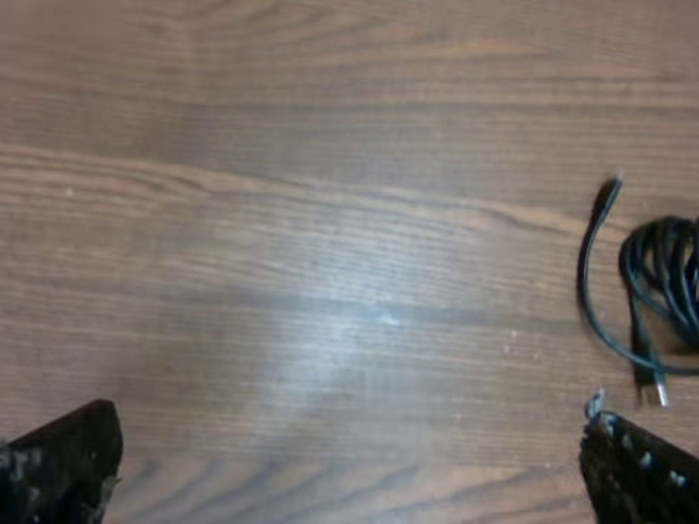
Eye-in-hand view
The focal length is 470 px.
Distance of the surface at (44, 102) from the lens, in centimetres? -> 27.1 cm.
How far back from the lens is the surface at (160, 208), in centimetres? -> 27.1 cm.
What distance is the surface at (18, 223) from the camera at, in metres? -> 0.257 m.
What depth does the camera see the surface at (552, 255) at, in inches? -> 12.1 in.
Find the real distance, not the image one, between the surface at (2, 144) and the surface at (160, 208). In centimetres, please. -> 9.2 cm.
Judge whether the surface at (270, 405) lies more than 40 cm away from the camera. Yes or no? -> No.
